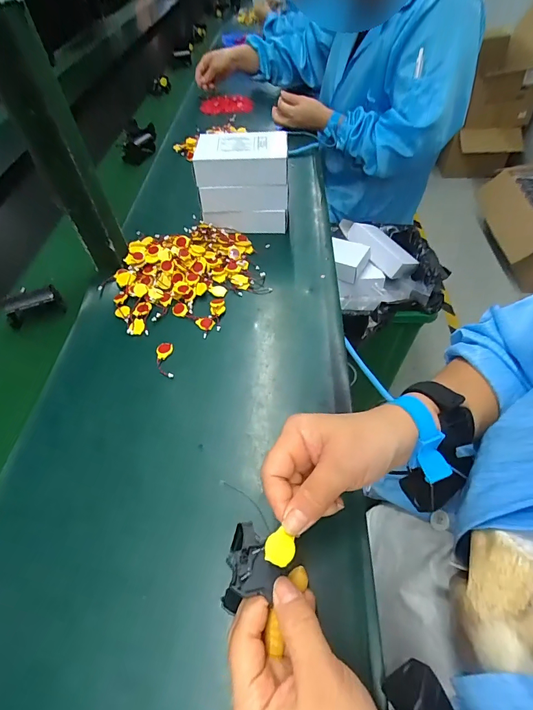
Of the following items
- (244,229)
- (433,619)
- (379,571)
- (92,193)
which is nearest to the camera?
(433,619)

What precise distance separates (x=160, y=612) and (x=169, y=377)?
230mm

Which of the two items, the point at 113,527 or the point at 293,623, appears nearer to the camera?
the point at 293,623

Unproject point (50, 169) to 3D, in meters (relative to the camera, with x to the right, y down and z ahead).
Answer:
(-0.259, -0.223, 0.443)

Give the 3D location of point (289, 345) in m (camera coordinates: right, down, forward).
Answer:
(0.029, -0.012, 0.463)

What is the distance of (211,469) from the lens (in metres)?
0.37

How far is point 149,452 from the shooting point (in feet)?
1.24

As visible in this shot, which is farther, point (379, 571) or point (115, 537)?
point (379, 571)

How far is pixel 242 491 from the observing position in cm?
36.3

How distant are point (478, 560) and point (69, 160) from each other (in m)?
0.55

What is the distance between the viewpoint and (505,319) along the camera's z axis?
34.5 centimetres

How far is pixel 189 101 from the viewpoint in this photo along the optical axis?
3.366ft

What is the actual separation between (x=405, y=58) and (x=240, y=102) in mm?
492

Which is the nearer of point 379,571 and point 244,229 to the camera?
point 379,571

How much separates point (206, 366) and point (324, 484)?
0.24 m

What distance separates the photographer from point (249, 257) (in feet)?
1.90

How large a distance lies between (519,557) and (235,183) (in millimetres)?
543

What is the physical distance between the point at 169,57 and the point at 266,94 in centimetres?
52.7

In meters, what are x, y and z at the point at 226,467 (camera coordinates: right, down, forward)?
(-0.041, 0.114, 0.375)

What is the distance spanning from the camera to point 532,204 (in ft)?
5.01

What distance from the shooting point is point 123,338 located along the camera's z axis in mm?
479

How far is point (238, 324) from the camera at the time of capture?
1.617 ft

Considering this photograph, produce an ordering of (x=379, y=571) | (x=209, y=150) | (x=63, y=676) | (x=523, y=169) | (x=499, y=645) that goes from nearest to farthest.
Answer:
(x=499, y=645) → (x=63, y=676) → (x=379, y=571) → (x=209, y=150) → (x=523, y=169)
